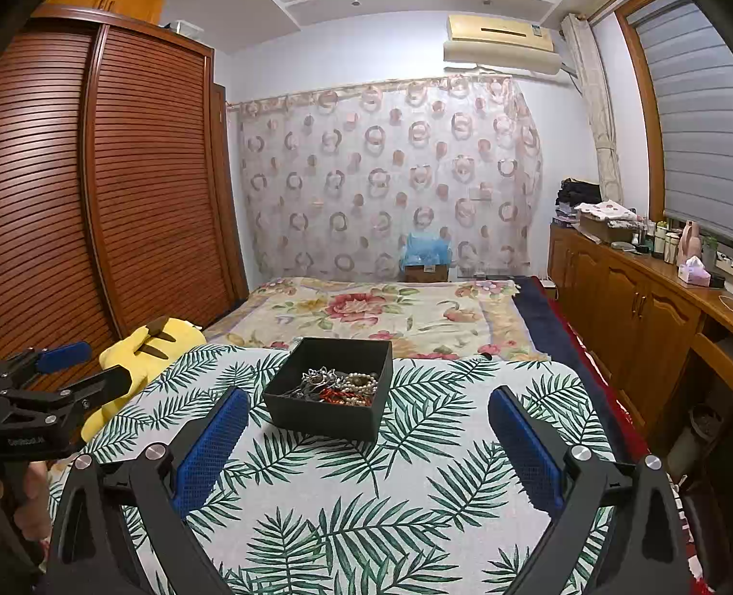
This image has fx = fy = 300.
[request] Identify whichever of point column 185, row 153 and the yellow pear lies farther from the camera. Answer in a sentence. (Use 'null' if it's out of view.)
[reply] null
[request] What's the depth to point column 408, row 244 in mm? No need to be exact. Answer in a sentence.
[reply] Point column 408, row 244 sits about 2177 mm away.
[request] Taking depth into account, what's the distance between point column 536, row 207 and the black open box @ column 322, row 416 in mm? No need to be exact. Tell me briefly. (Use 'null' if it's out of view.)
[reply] Around 2228 mm, point to point.
